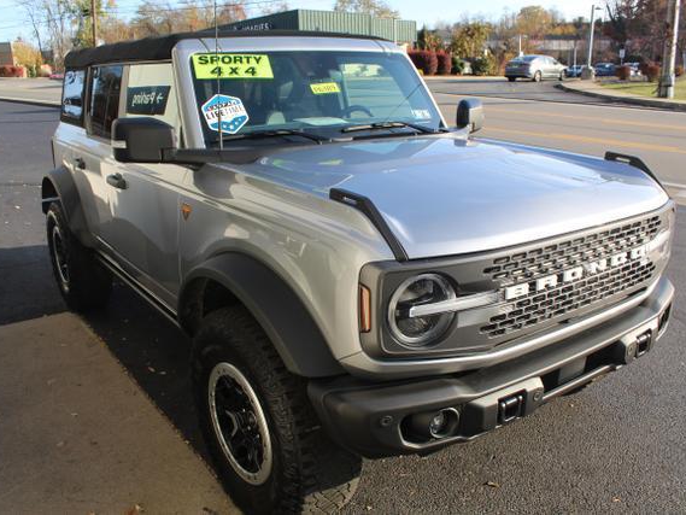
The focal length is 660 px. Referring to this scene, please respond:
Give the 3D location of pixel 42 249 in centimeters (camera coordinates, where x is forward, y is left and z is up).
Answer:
(675, 309, 9)

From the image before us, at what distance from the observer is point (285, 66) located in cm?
349

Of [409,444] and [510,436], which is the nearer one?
[409,444]

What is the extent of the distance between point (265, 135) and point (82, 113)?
205cm

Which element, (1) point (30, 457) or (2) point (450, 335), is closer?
(2) point (450, 335)

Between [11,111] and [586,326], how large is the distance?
2699 centimetres

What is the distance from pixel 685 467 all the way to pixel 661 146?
1140 centimetres

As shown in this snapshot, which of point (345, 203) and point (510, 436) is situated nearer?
point (345, 203)

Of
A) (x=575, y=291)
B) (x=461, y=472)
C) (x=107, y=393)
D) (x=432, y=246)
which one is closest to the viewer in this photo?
(x=432, y=246)

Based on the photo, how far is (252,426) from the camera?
8.42 feet

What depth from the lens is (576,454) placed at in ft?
10.3

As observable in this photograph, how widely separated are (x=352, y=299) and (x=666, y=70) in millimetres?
27397

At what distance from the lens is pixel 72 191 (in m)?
4.59

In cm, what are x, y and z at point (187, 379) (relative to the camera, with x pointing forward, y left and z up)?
(391, 92, -72)

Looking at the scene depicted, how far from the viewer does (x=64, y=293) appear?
501 centimetres

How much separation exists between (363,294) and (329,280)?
0.47ft

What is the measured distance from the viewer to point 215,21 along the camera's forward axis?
2922 mm

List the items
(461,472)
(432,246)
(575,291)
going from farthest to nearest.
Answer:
1. (461,472)
2. (575,291)
3. (432,246)

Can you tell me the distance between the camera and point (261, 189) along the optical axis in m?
2.62

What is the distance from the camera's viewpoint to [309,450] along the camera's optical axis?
2.31m

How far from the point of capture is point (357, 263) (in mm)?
2093

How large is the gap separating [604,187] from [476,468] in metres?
1.37

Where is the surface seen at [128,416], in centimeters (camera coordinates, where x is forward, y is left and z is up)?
(349, 114, -84)
